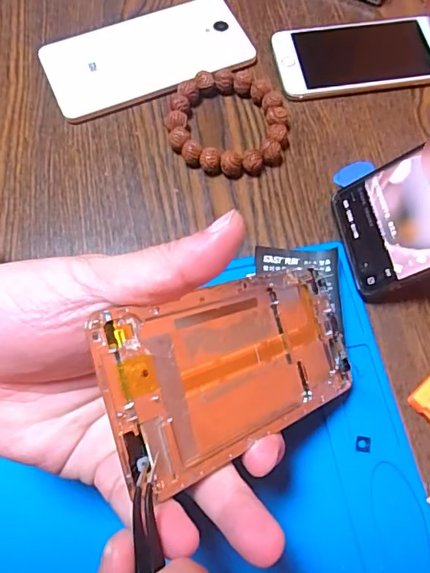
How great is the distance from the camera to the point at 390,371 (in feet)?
0.909

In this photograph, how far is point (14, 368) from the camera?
181 millimetres

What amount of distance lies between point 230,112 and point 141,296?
8.85 inches

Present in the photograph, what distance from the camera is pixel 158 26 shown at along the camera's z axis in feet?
1.232

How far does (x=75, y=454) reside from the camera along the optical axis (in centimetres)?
19.9

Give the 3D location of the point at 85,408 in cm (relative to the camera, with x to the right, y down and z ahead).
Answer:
(-5.2, 5.0, 20.1)

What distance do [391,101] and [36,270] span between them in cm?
29.3

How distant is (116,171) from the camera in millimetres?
336

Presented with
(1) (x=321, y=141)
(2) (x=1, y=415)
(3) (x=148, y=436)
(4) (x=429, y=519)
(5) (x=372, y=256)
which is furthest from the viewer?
(1) (x=321, y=141)

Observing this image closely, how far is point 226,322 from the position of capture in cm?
21.0

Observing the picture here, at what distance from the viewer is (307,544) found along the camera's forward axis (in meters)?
0.244

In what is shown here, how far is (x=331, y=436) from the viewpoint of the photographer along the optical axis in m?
0.263

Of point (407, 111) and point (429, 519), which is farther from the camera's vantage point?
point (407, 111)

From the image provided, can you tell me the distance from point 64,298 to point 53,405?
0.050 meters

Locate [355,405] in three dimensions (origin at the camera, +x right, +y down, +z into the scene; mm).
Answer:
(80, 67, 268)

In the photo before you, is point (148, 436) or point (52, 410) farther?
point (52, 410)

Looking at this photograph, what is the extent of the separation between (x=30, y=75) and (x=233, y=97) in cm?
15.3

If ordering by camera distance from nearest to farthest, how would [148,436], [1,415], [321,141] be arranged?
[148,436], [1,415], [321,141]

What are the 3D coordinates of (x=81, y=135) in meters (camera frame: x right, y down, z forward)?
(-0.094, -0.107, 0.350)

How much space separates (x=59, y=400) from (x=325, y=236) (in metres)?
0.194

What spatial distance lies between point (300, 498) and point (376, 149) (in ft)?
0.777

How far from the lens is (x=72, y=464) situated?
0.199 metres
